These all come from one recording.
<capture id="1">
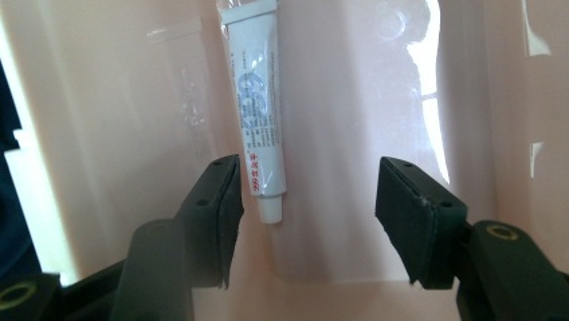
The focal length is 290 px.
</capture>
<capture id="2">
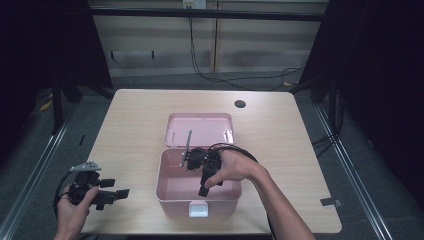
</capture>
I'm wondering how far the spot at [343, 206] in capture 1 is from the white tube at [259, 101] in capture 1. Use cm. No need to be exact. Around 8 cm
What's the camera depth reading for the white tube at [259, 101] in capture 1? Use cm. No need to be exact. Around 17 cm
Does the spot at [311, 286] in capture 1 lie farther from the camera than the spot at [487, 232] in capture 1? Yep
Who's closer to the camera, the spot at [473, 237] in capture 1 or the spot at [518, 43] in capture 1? The spot at [473, 237] in capture 1
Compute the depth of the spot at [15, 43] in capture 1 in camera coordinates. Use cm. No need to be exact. Around 6 cm
